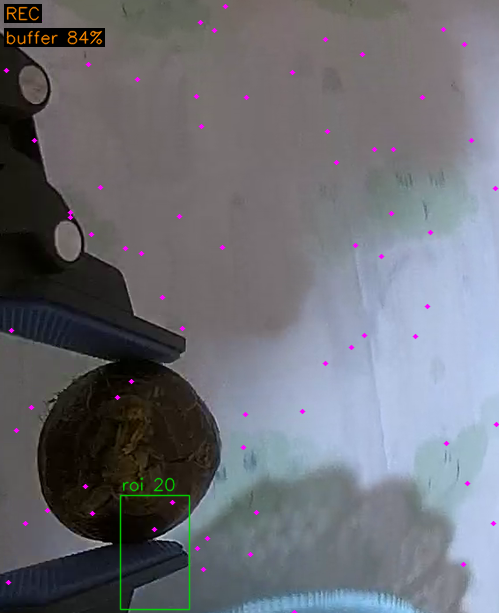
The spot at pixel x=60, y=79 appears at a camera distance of 7.9 inches.
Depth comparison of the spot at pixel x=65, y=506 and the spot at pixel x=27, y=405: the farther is the spot at pixel x=27, y=405.
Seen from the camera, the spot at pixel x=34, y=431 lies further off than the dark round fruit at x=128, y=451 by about 3.5 inches.
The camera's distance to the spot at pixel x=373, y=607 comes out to 7.3 inches.
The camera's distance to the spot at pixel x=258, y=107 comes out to 9.2 inches.
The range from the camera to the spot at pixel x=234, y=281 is 8.9 inches.
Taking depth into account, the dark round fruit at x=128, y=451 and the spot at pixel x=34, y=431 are 4.3 inches apart.
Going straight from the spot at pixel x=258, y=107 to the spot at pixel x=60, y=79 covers 3.4 inches.
